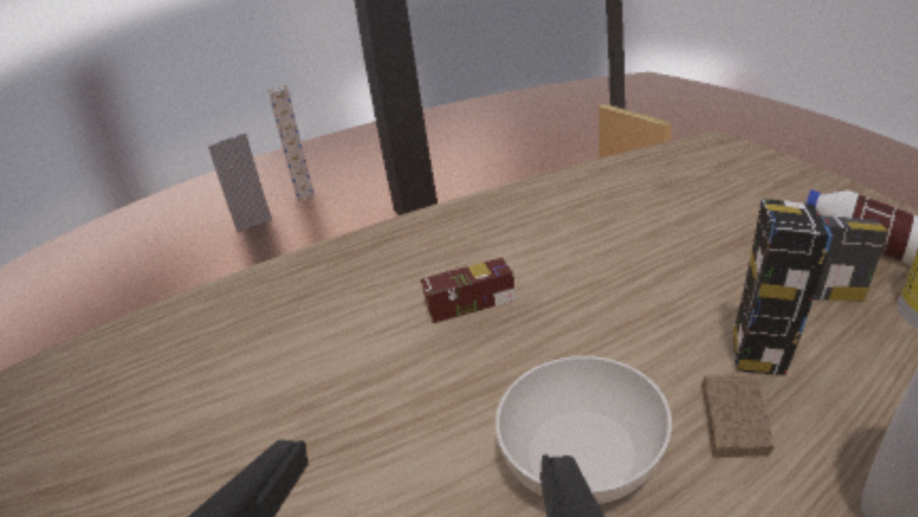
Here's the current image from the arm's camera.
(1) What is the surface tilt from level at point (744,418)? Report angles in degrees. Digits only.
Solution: 0
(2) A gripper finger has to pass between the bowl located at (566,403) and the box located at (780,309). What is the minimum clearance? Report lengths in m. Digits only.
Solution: 0.089
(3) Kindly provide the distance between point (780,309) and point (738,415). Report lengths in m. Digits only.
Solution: 0.076
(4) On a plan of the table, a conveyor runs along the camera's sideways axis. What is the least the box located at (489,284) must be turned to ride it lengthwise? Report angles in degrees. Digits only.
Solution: 15
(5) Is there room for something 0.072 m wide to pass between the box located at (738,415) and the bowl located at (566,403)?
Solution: no
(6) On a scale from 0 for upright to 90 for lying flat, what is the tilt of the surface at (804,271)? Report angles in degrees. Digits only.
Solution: 0
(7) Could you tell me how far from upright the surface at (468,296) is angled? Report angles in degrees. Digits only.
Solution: 1
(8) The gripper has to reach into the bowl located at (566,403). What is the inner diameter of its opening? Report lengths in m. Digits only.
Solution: 0.094
